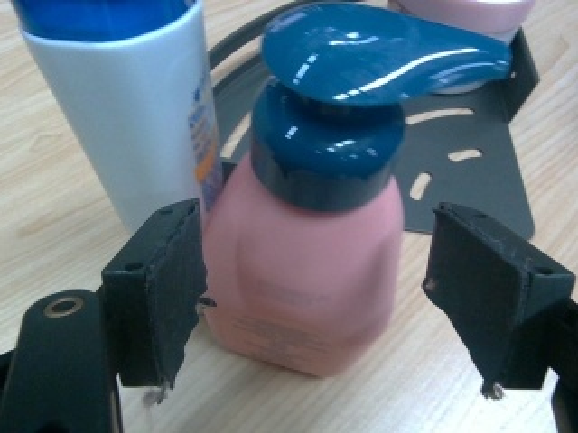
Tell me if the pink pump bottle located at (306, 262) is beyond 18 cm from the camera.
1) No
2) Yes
1) No
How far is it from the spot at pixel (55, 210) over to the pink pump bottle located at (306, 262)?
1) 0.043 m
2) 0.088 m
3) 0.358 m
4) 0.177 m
4) 0.177 m
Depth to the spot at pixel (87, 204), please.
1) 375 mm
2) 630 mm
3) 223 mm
3) 223 mm
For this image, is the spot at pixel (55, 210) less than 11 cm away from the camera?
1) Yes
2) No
2) No
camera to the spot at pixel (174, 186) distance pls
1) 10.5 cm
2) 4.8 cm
1) 10.5 cm
